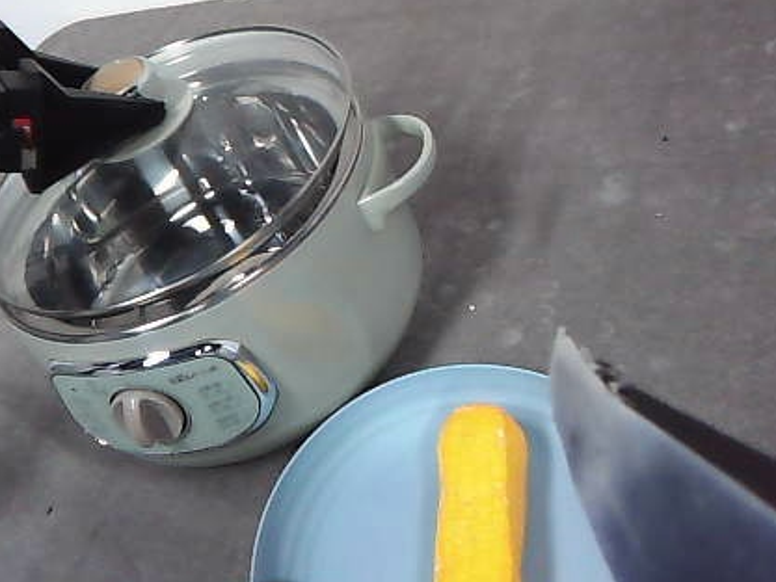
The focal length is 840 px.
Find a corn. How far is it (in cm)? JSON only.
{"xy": [482, 441], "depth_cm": 39.4}
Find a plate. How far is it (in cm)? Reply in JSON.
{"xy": [347, 534], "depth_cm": 42.5}
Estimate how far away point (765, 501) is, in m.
0.087
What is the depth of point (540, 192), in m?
0.556
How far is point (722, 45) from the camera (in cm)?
59.0
